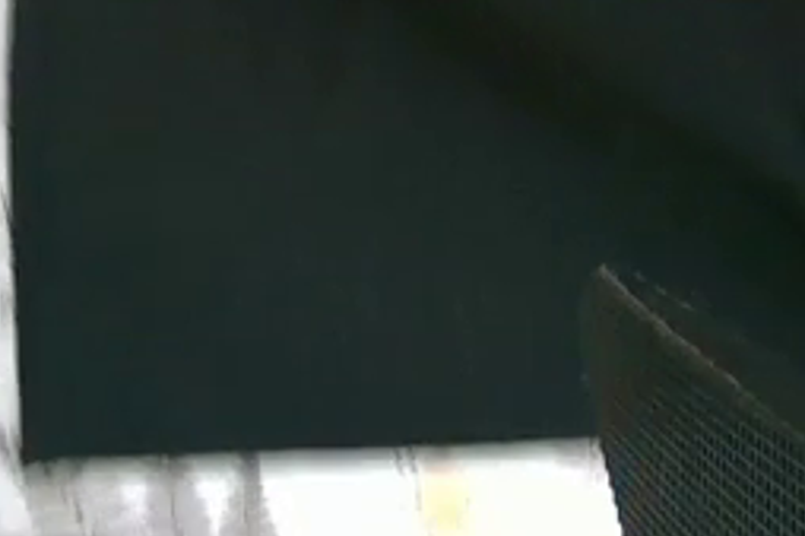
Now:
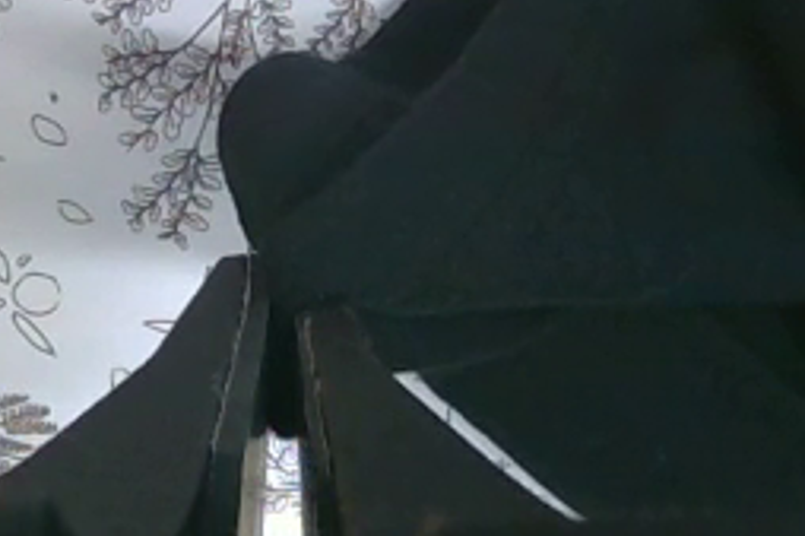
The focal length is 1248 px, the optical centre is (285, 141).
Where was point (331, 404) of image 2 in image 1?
on the gripper
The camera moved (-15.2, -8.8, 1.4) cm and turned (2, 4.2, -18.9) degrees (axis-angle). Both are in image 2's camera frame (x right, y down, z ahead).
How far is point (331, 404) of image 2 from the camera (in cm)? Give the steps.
In image 1: it moves with the camera, so can't triangulate
Depth by eye ≈ 10.1 cm
